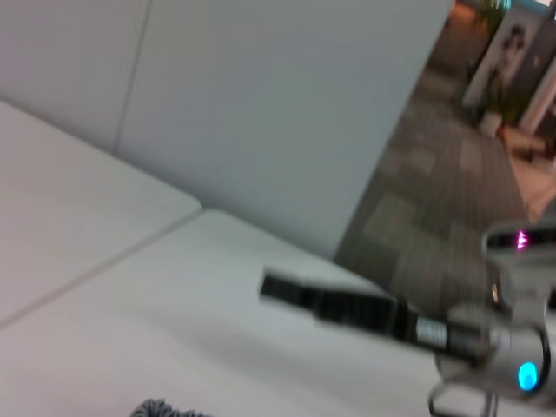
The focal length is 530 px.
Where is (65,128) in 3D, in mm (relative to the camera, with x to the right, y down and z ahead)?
(-329, -133, 850)

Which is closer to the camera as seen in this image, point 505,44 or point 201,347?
point 201,347

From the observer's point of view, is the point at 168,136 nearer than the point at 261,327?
No

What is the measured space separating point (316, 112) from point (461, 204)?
307.0 centimetres

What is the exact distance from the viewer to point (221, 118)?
0.761 m

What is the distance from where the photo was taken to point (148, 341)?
1.587ft

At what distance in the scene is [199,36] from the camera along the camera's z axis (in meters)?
0.735

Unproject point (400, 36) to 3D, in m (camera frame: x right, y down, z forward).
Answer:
(0.157, -0.216, 0.656)

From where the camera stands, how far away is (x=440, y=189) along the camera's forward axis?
145.83 inches

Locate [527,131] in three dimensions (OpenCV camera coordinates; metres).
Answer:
(2.576, -0.804, 5.394)

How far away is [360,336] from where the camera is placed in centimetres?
60.2

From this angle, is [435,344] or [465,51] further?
[465,51]

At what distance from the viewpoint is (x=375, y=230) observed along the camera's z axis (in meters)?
2.701

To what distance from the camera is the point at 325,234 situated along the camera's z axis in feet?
2.530

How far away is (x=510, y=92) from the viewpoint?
5.474 m

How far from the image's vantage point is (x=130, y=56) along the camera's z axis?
77.7cm

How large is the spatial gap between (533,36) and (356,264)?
4143mm

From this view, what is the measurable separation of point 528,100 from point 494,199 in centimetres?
207.6

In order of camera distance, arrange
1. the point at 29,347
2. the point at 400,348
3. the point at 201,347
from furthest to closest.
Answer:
the point at 400,348 > the point at 201,347 > the point at 29,347

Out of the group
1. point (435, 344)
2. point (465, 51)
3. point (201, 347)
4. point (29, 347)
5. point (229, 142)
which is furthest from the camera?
point (465, 51)

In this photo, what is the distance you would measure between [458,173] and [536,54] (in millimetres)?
1963

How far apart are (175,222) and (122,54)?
27.4 cm

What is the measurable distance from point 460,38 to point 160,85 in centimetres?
596.5
